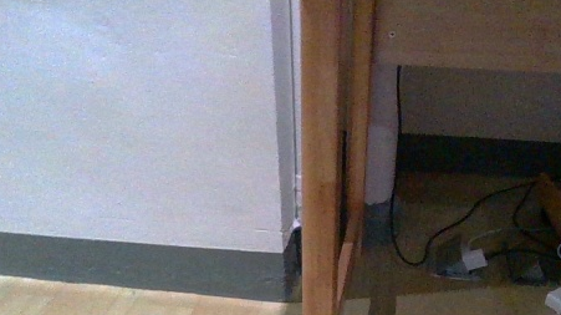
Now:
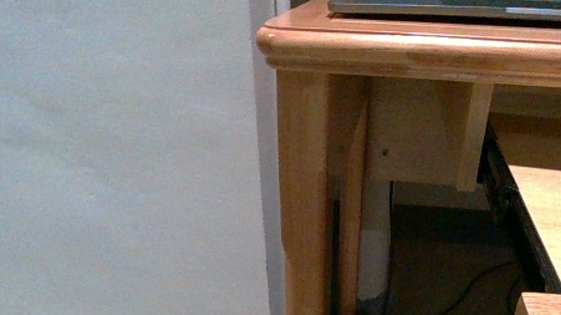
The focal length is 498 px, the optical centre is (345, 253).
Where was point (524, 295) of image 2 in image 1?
moved
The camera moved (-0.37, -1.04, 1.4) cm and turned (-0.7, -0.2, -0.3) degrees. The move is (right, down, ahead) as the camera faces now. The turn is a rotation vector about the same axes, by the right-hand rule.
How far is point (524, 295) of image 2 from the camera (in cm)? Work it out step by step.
Same point in image 1: it moved, so can't triangulate
Depth ~ 18.4 cm
